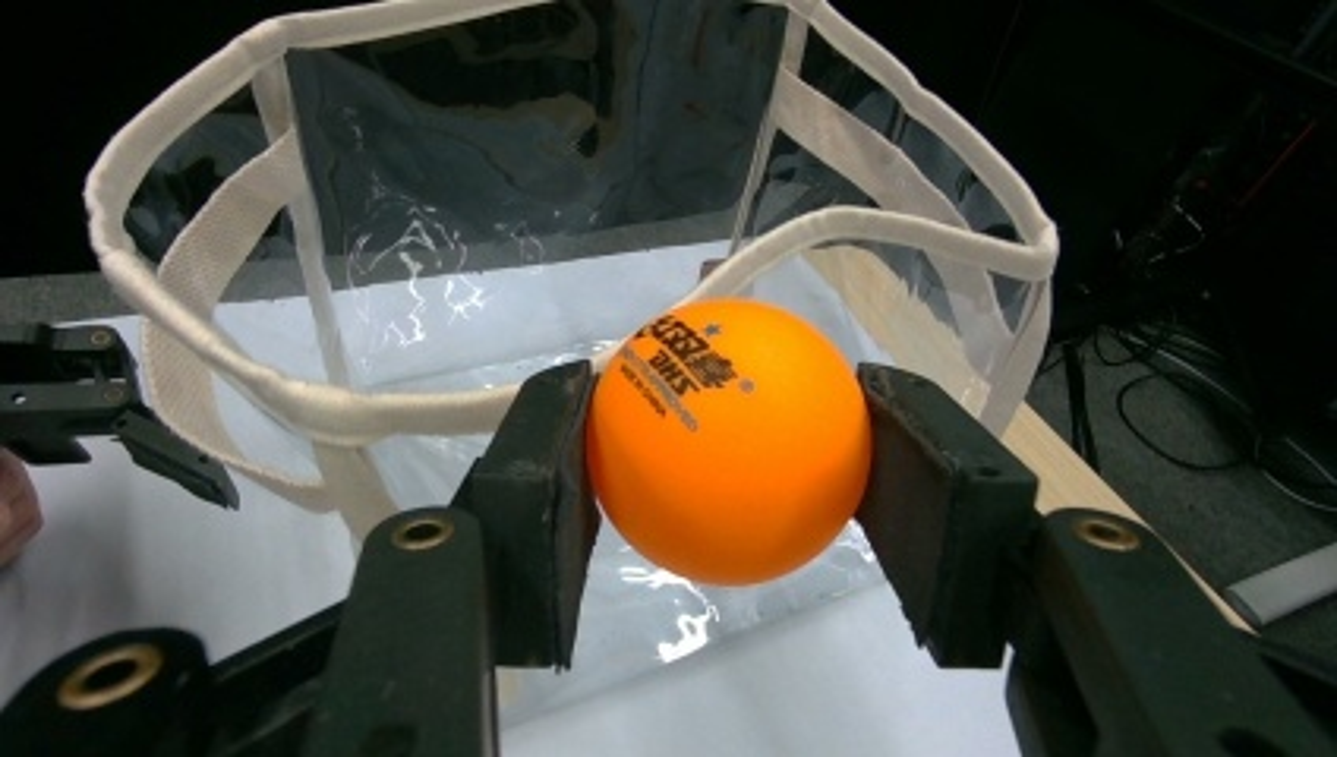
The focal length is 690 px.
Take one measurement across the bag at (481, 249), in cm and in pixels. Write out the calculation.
Real size ≈ 24.4 cm
Opposite edges: (132, 308), (1003, 163)
Apparent size = √((1003 − 132)² + (308 − 163)²) = 883 px
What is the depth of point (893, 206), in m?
0.30
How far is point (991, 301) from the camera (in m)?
0.23
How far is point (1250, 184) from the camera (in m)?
1.50
